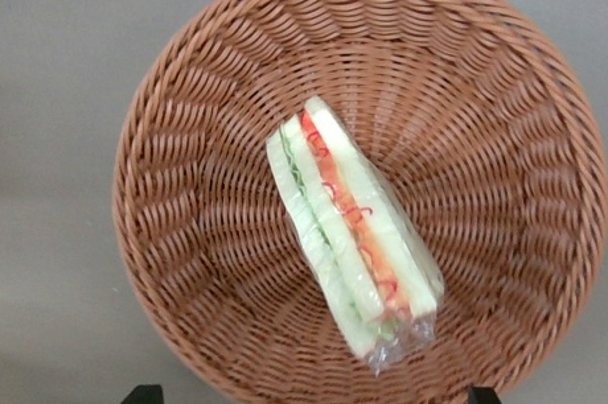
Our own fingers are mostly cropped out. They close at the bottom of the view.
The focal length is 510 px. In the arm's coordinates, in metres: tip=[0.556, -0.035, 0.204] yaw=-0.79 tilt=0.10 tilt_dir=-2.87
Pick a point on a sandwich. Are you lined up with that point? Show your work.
Sandwich: pixel (353, 236)
Where the gripper would land: (340, 291)
Offset right in the image ≈ 0.006 m
Offset up in the image ≈ 0.023 m
Image right, in the arm's axes = (cos(yaw), sin(yaw)) = (cos(-0.79), sin(-0.79)) = (0.704, -0.710)
Image up, in the arm's axes = (-sin(yaw), cos(yaw)) = (0.710, 0.704)
Move = offset right · image right + offset up · image up = 0.006 · (0.704, -0.710) + 0.023 · (0.710, 0.704) = (0.021, 0.012) m
New position = tip + move = (0.556, -0.035) + (0.021, 0.012) = (0.577, -0.023) m
Distance to move = √(0.021² + 0.012²) = 0.024 m
Lined up (within 0.02 m)? 0.024 ≥ 0.02, so no
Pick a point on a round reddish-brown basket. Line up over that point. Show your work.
Round reddish-brown basket: pixel (196, 106)
Where the gripper would land: (340, 291)
Offset right in the image ≈ -0.094 m
Offset up in the image ≈ 0.087 m
Image right, in the arm's axes = (cos(yaw), sin(yaw)) = (cos(-0.79), sin(-0.79)) = (0.704, -0.710)
Image up, in the arm's axes = (-sin(yaw), cos(yaw)) = (0.710, 0.704)
Move = offset right · image right + offset up · image up = -0.094 · (0.704, -0.710) + 0.087 · (0.710, 0.704) = (-0.004, 0.128) m
New position = tip + move = (0.556, -0.035) + (-0.004, 0.128) = (0.552, 0.093) m
Distance to move = √((-0.004)² + 0.128²) = 0.128 m
Lined up already (within 0.02 m)? 0.128 ≥ 0.02, so no
